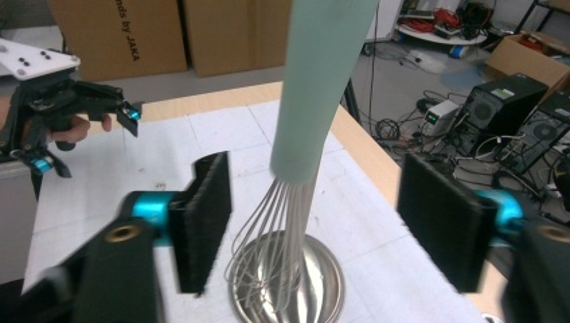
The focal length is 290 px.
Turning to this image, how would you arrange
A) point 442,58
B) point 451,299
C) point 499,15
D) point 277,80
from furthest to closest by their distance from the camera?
point 499,15 → point 442,58 → point 277,80 → point 451,299

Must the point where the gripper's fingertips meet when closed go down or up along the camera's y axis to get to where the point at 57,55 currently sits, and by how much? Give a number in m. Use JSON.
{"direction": "up", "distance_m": 0.130}

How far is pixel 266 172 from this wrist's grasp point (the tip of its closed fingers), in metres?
0.394

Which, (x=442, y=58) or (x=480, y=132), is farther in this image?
(x=442, y=58)

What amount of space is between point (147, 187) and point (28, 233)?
0.991 m

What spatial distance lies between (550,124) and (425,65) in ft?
3.834

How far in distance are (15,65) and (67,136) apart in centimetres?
10.7

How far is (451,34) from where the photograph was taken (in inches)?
92.99

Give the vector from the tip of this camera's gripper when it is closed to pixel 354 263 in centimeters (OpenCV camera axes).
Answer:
(8.6, 12.9, 28.5)

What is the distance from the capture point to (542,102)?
4.573 ft

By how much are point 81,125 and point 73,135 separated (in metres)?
0.016

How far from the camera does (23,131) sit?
1.087 feet

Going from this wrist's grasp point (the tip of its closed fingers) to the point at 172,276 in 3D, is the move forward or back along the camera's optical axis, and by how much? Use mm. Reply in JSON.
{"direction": "forward", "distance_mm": 253}

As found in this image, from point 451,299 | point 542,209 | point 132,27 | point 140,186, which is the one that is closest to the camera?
point 451,299

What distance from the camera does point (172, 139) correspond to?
547 millimetres

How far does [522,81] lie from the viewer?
146.5 centimetres

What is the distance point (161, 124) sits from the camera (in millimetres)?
573

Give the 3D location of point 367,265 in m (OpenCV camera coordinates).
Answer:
(0.113, 0.141, 0.395)

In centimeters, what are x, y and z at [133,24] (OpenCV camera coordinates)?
(-89.0, -81.1, 171.0)

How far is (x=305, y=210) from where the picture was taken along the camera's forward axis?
0.821 feet

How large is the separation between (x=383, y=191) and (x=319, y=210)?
0.413 ft

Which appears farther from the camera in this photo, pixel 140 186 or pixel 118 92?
pixel 140 186

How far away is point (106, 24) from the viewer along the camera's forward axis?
165.4 centimetres

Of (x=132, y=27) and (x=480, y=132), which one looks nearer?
(x=480, y=132)

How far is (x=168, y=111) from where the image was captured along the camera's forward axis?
630 mm

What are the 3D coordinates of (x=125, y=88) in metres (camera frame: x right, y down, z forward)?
(-0.993, -0.463, 1.814)

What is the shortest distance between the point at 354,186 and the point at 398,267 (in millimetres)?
148
